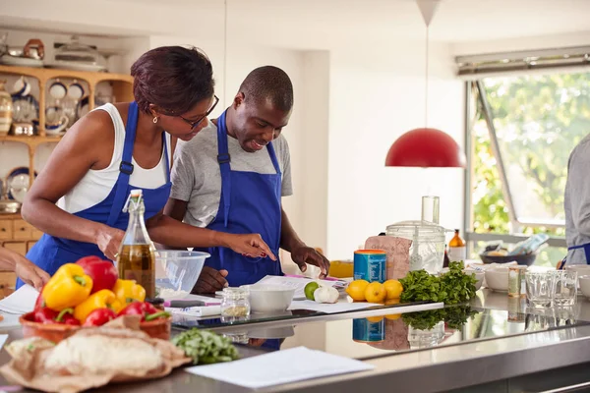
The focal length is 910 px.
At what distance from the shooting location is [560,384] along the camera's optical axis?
8.17ft

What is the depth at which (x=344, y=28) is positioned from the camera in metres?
8.19

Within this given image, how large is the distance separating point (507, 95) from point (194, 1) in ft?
13.1

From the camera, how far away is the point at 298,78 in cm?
844

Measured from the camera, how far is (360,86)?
859 cm

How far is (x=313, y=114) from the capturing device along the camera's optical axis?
331 inches

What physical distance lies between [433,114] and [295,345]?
7393mm

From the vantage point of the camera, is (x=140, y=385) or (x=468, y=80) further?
(x=468, y=80)

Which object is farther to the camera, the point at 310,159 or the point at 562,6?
the point at 310,159

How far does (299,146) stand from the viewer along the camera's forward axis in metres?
8.51

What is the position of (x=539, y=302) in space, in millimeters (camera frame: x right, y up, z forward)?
(777, -336, 2904)

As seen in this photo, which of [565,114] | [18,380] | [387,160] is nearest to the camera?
[18,380]

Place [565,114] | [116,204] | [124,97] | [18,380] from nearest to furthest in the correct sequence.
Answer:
[18,380] < [116,204] < [124,97] < [565,114]

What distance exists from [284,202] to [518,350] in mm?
6221

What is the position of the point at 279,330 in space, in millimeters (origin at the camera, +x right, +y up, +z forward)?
(-39, -346, 2357)

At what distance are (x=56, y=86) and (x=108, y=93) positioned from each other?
0.61 m

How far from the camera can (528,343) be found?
2.32m

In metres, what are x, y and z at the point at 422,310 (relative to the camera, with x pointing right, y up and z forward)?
(0.39, -0.35, 2.77)

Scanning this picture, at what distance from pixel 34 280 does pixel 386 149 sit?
6.63 m

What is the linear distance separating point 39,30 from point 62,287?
565cm

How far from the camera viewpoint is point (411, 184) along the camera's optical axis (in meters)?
9.14

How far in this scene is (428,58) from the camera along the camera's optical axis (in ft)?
30.0

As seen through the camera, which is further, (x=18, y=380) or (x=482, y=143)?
(x=482, y=143)
